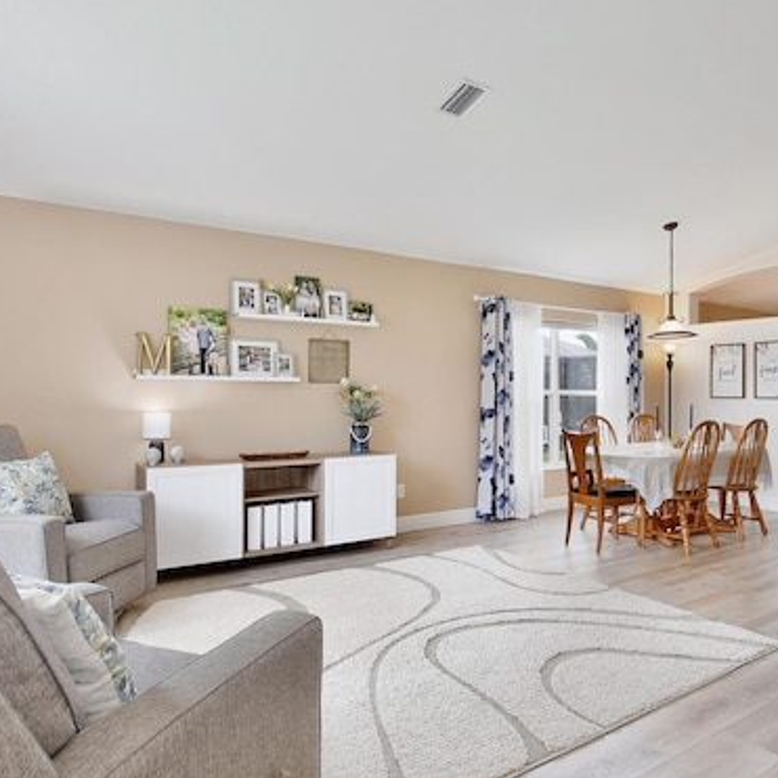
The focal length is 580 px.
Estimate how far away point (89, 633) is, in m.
1.16
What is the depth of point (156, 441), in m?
3.74
